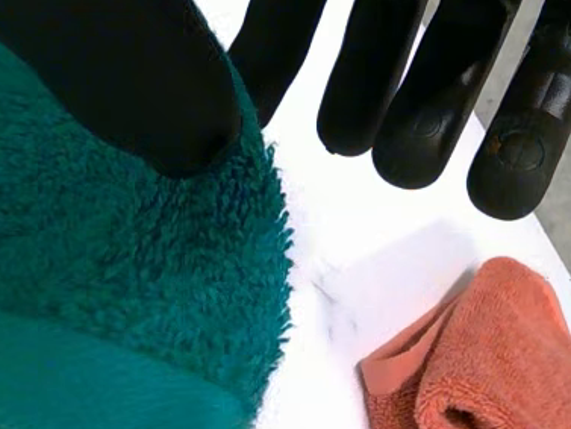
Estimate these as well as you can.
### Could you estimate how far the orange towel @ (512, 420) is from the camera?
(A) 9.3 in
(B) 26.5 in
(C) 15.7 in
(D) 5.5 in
A

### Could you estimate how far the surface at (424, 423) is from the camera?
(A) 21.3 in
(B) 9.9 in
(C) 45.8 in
B

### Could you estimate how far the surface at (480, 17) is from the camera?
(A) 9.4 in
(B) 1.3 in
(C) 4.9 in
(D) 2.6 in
C

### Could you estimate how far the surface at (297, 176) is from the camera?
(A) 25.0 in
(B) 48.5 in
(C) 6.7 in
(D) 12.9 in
D

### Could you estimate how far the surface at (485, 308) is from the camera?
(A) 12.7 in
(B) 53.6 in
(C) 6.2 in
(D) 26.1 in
A

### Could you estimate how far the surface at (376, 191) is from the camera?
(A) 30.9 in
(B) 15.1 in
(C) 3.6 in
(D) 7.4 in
B

